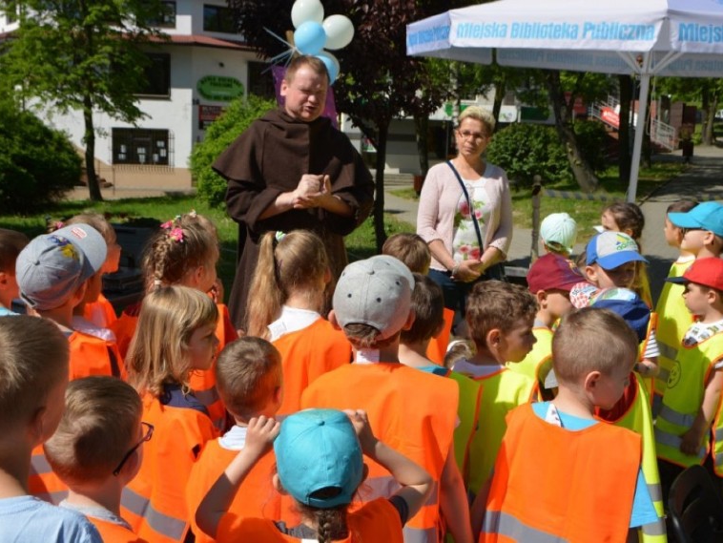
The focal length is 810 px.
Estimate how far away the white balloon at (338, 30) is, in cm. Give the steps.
Edges: (337, 14), (337, 50)
Physical size ≈ 24.2 cm
Apparent size = 50 - 14 = 36 px
Distance from the camera = focal length × physical size / apparent size = 810 × 24.2 / 36 = 544.5 cm
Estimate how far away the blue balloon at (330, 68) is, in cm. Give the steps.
Edges: (321, 51), (337, 79)
Physical size ≈ 19.7 cm
Apparent size = √((337 - 321)² + (79 - 51)²) = 32 px
Distance from the camera = focal length × physical size / apparent size = 810 × 19.7 / 32 = 498.7 cm
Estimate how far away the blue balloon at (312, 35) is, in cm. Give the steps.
Edges: (311, 20), (311, 54)
Physical size ≈ 21.2 cm
Apparent size = 54 - 20 = 34 px
Distance from the camera = focal length × physical size / apparent size = 810 × 21.2 / 34 = 505.1 cm
